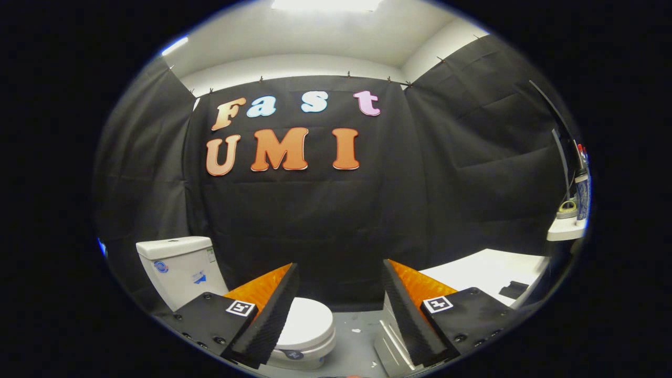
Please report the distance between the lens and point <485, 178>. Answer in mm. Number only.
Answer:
764
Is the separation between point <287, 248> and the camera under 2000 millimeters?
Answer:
yes
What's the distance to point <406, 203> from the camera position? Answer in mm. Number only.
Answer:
1198
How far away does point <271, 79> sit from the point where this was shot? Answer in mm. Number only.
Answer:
1162
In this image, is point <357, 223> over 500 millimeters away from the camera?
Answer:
yes
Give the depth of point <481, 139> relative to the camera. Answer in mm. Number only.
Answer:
740
